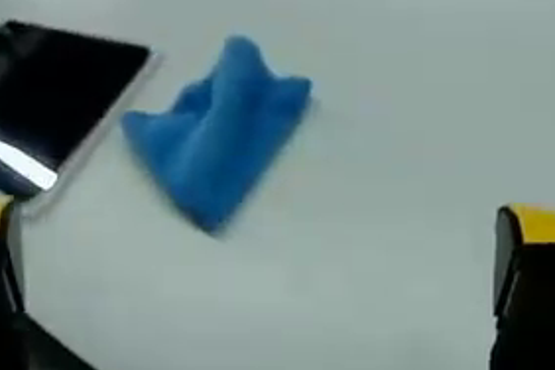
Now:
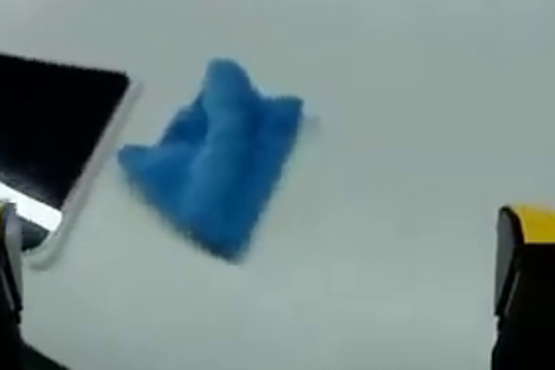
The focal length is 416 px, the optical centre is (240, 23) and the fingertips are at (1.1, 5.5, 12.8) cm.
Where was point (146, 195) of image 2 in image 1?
[142, 162]
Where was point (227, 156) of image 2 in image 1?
[223, 130]
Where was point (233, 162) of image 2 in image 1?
[228, 136]
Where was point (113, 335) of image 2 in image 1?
[83, 294]
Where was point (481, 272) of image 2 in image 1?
[480, 272]
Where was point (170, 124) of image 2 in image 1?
[180, 96]
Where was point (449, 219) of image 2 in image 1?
[449, 219]
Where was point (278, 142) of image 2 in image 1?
[280, 121]
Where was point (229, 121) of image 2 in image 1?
[232, 95]
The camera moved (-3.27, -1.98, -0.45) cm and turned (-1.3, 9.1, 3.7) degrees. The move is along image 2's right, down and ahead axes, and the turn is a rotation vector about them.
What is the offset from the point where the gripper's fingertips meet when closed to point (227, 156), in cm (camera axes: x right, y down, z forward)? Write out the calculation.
Same point in image 1: (223, 130)
Lens distortion: small
With the camera's turn undone = (223, 130) rotated by (1.3, -9.1, -3.7) degrees = (163, 125)
Shift in x = 163 - 227 = -64 px
Pixels from centre = 163 - 240 = -77 px
Depth = (focal length * move right - pixels from centre * move ahead) / shift = (416 * (-3.27) - (-77) * (-0.45)) / (-64) = (-1360.32 - 34.65) / (-64) = -1394.97 / (-64) = 21.8 cm
Right of the camera: about -0.7 cm
Down from the camera: about 7.2 cm
From the fingertips = (right, down, depth) - fingertips = (-0.7, 7.2, 21.8) - (1.1, 5.5, 12.8) = (-1.8, 1.7, 9.0) cm
Would closing now pinch that exact spot? no
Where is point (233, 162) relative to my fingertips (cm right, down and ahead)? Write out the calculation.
Same point in image 1: (228, 136)
Lens distortion: small
With the camera's turn undone = (228, 136) rotated by (1.3, -9.1, -3.7) degrees = (168, 130)
Shift in x = 168 - 233 = -65 px
Pixels from centre = 168 - 240 = -72 px
Depth = (focal length * move right - pixels from centre * move ahead) / shift = (416 * (-3.27) - (-72) * (-0.45)) / (-65) = (-1360.32 - 32.4) / (-65) = -1392.72 / (-65) = 21.4 cm
Right of the camera: about -0.4 cm
Down from the camera: about 7.5 cm
From the fingertips = (right, down, depth) - fingertips = (-0.4, 7.5, 21.4) - (1.1, 5.5, 12.8) = (-1.5, 2.0, 8.6) cm
Would closing now pinch that exact spot? no
